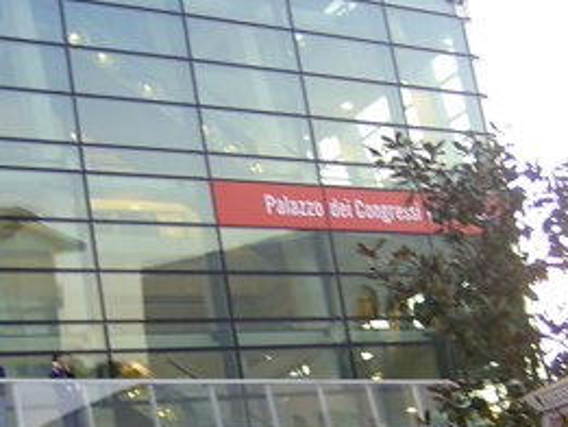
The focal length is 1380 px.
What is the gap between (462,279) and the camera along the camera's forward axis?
18504 mm

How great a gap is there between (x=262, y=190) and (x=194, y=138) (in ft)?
6.16

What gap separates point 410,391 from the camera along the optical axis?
82.3 feet

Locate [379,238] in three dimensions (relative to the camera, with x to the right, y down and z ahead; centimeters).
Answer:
(212, 56, 3092)

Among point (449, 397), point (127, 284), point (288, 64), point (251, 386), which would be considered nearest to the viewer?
point (449, 397)

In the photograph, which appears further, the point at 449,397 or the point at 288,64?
the point at 288,64

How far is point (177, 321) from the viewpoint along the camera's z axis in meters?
27.1

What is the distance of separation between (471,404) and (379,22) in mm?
17750

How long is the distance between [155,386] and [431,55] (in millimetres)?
16248

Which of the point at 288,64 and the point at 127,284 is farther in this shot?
the point at 288,64

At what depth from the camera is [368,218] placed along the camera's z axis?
102 feet

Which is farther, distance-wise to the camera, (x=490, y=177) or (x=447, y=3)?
(x=447, y=3)

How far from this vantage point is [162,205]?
91.9 feet

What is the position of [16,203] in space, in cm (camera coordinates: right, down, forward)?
(-512, -19, 2610)

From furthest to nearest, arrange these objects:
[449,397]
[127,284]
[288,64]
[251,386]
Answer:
1. [288,64]
2. [127,284]
3. [251,386]
4. [449,397]

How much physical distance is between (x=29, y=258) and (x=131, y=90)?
484cm

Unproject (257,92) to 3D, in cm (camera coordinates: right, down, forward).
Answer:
(-59, -269, 3086)

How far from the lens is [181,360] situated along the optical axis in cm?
2671

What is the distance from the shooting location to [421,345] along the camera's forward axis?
100ft

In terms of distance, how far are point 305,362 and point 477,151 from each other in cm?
993

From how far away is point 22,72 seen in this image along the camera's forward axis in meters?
27.3

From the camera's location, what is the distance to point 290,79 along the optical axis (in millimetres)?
31709

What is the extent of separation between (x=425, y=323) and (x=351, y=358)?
35.5 feet
